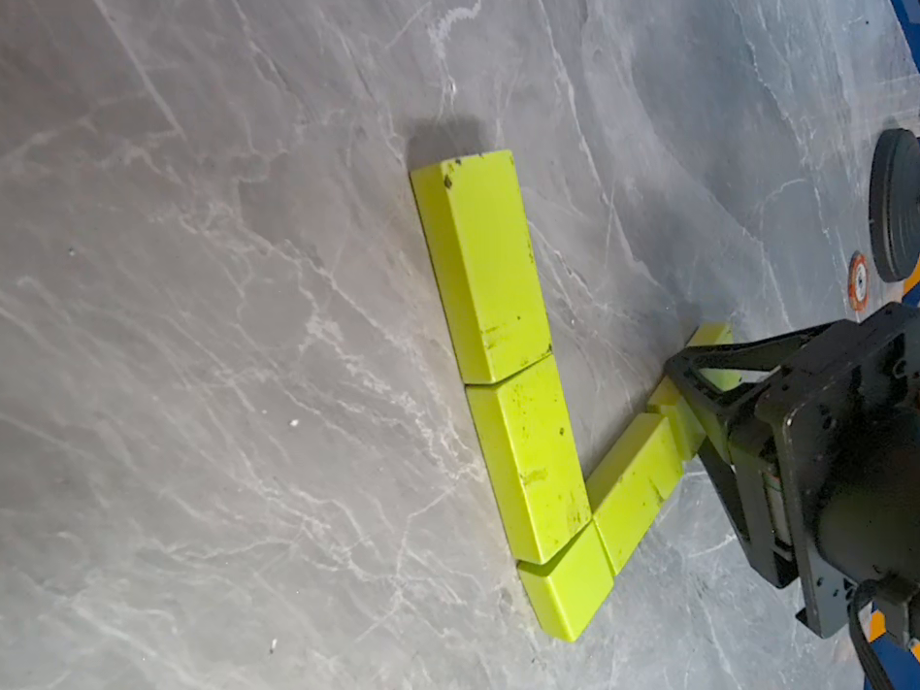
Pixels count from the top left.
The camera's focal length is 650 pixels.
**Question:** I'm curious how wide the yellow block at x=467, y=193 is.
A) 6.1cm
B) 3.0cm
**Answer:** B) 3.0cm

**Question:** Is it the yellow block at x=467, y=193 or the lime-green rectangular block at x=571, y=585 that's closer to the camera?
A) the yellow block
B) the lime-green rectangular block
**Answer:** A) the yellow block

